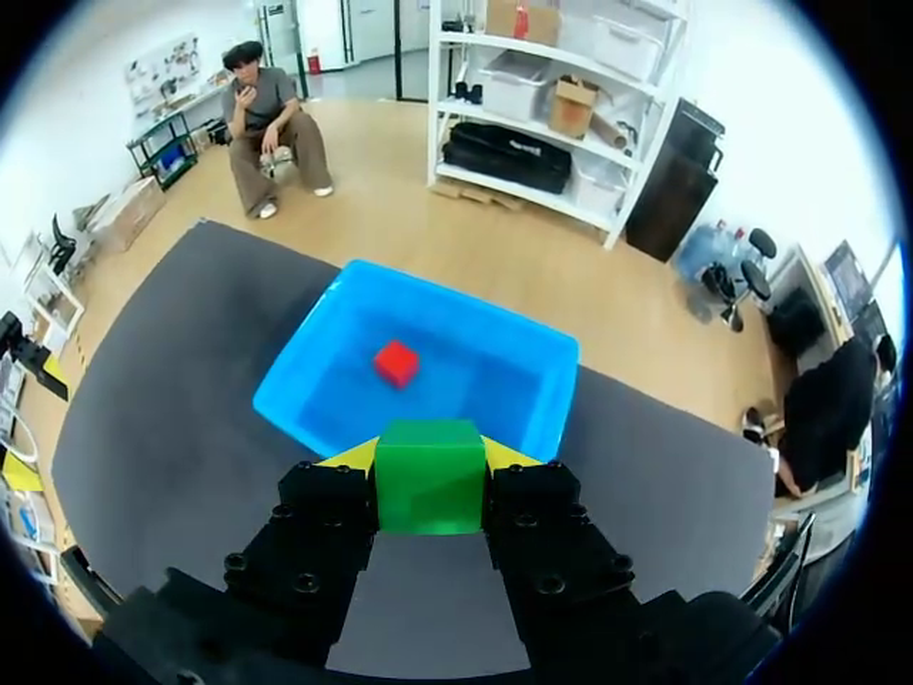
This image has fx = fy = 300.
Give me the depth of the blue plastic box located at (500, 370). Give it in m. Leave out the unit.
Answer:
0.30
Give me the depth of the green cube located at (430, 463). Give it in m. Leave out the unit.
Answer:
0.09
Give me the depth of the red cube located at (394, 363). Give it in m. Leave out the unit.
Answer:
0.27
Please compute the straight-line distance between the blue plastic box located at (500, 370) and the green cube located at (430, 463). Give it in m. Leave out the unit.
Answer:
0.22
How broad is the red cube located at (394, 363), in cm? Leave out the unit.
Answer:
4
